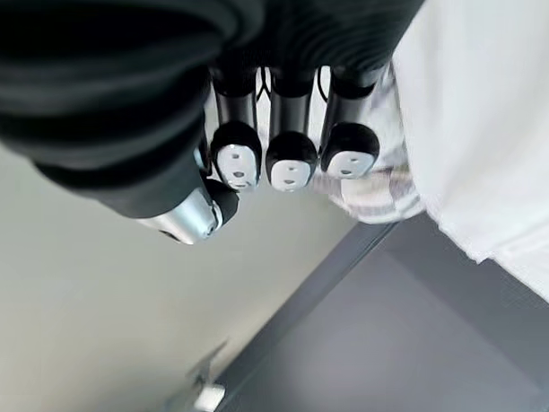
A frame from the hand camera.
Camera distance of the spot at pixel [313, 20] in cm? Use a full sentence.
In camera coordinates, the spot at pixel [313, 20] has a depth of 6.4cm.
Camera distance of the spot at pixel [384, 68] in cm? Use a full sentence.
In camera coordinates, the spot at pixel [384, 68] has a depth of 9.6cm.
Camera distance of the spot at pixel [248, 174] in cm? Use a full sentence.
In camera coordinates, the spot at pixel [248, 174] has a depth of 12.4cm.
